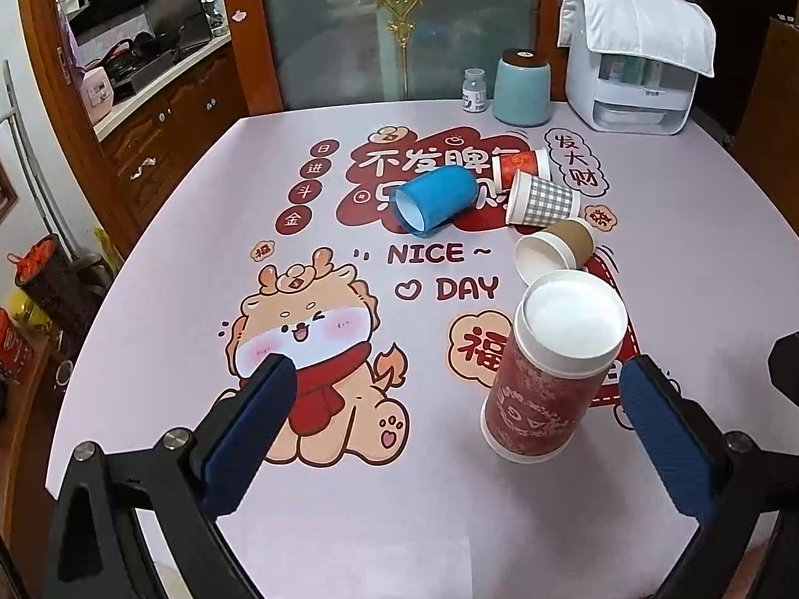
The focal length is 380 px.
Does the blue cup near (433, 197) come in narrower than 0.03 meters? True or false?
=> False.
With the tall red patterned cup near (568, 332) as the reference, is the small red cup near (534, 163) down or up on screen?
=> Up.
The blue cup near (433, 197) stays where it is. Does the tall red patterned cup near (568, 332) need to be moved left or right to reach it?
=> Left.
